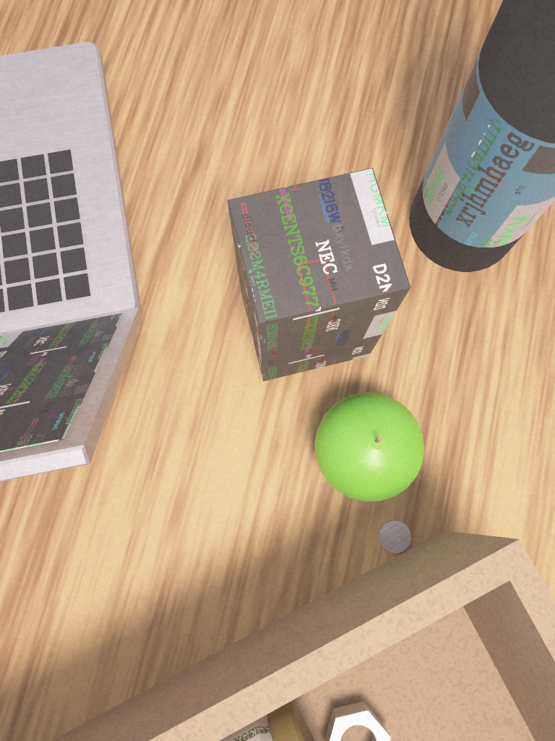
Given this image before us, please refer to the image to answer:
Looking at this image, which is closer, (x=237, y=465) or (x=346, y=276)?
(x=346, y=276)

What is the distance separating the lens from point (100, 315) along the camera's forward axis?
0.398 meters

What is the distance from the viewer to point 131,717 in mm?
306

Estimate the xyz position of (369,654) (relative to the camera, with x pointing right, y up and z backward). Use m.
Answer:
(0.039, -0.119, -0.254)

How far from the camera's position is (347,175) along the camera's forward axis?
29.5cm

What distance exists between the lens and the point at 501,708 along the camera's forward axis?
35.6 cm

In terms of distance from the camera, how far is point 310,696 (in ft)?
1.170

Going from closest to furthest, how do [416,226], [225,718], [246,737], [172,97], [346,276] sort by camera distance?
[225,718] < [346,276] < [246,737] < [416,226] < [172,97]

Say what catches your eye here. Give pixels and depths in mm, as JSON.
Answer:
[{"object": "box", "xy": [316, 271], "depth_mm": 283}]

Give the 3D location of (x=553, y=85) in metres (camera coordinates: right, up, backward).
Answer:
(0.112, 0.116, -0.245)

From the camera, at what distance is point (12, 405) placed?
26.5cm

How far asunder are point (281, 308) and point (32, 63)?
0.315 metres

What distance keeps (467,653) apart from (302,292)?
0.799ft

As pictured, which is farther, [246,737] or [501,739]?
[501,739]

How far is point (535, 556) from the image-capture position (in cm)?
37.8

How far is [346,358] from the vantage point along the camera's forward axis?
0.397 m

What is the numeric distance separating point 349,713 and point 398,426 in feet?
0.539

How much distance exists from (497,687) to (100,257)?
0.367m
